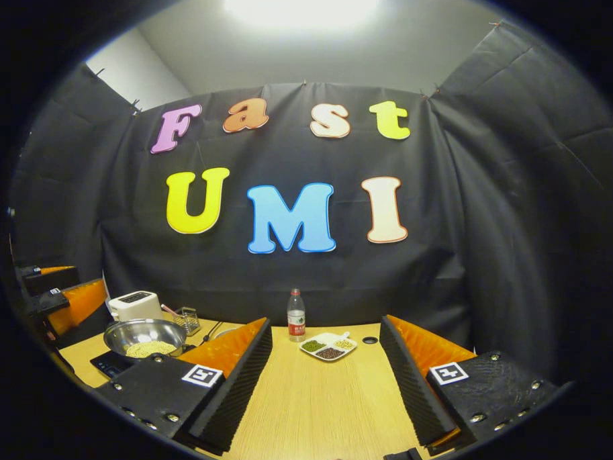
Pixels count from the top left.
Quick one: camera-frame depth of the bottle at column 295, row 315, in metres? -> 0.675 metres
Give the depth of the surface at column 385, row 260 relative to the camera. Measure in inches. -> 31.1 inches
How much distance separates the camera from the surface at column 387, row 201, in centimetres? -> 81.1 centimetres
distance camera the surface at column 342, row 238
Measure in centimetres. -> 82.0 centimetres
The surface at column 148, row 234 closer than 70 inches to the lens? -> Yes
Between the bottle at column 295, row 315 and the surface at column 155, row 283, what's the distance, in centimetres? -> 70.3 centimetres
